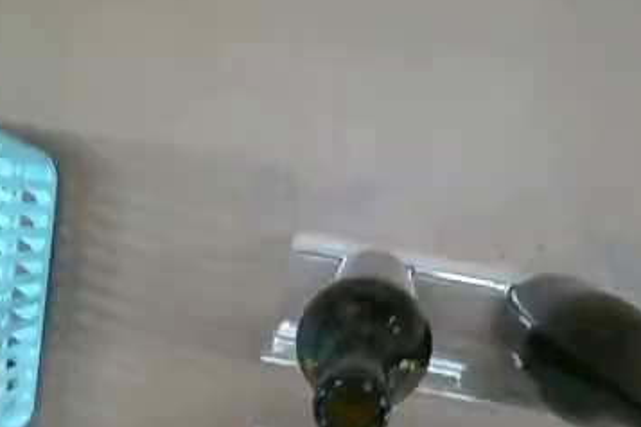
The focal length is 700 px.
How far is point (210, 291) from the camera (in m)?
0.60
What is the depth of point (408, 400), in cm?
59.9
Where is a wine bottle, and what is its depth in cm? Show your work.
Pixel: (363, 329)
Edge pixels: (311, 300), (411, 392)
Size in the image = sqrt((411 - 311)^2 + (392 - 300)^2) = 136 px
Real size ≈ 6.9 cm
Distance from the camera = focal length * real size / size in the image = 700 * 6.9 / 136 = 35.5 cm
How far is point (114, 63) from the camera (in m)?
0.58
